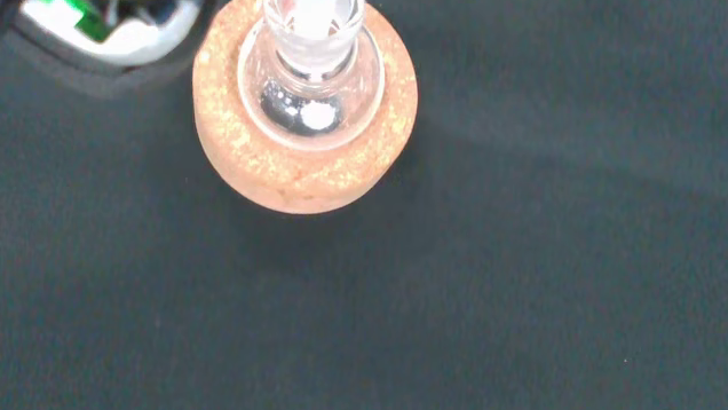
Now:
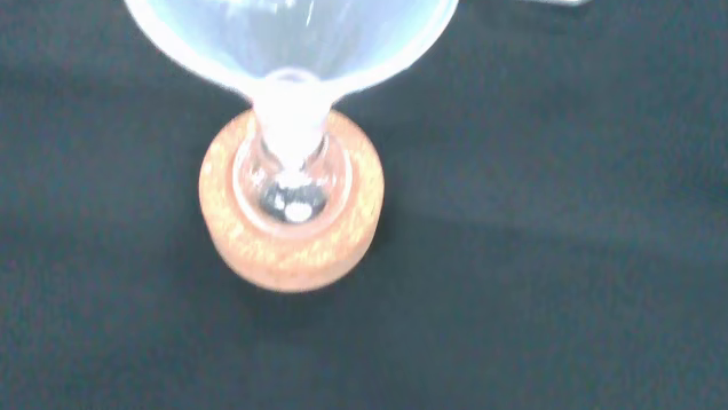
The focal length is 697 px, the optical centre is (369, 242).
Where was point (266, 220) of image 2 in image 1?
[278, 129]
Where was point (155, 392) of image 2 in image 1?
[136, 327]
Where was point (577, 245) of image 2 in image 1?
[616, 176]
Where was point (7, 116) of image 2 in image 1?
out of view
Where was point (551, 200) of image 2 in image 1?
[590, 123]
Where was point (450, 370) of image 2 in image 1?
[474, 311]
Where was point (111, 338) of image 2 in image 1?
[80, 261]
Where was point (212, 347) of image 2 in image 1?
[204, 276]
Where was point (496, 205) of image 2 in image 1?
[531, 125]
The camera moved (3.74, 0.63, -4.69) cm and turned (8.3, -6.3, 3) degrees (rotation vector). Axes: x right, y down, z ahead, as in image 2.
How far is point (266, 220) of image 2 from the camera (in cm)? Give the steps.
Match in image 1: (278, 129)
Lens distortion: small
Corrected for the turn = (278, 129) rotated by (-8.3, 6.3, -3) degrees = (353, 234)
Shift in x = 353 − 266 = 87 px
Pixels from centre = 353 − 369 = -16 px
Depth = (focal length × move right − pixels from centre × move ahead) / shift = (697 × 3.74 − (-16) × (-4.69)) / 87 = (2606.78 − 75.04) / 87 = 2531.74 / 87 = 29.1 cm
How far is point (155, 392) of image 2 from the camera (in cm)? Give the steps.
Match in image 1: (136, 327)
Lens distortion: small
Corrected for the turn = (136, 327) rotated by (-8.3, 6.3, -3) degrees = (220, 438)
Shift in x = 220 − 155 = 65 px
Pixels from centre = 220 − 369 = -149 px
Depth = (focal length × move right − pixels from centre × move ahead) / shift = (697 × 3.74 − (-149) × (-4.69)) / 65 = (2606.78 − 698.81) / 65 = 1907.97 / 65 = 29.4 cm
